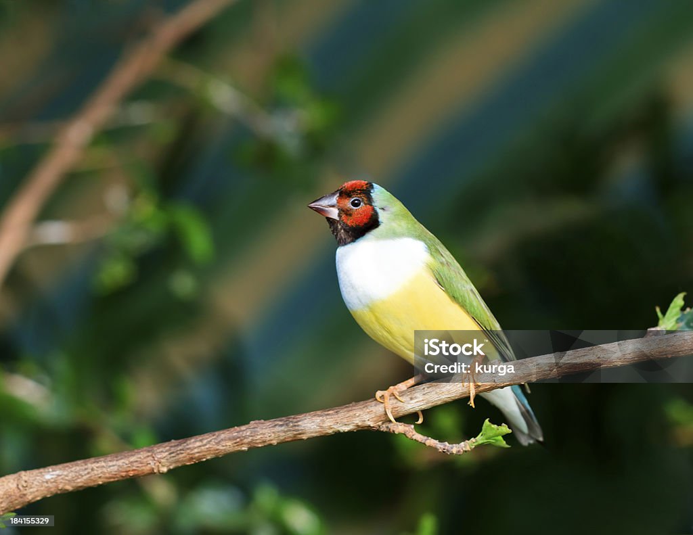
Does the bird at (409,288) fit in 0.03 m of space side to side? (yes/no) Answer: No.
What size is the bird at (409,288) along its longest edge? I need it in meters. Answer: Approximately 0.120 m.
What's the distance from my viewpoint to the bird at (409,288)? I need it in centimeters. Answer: Approximately 42.0 cm.
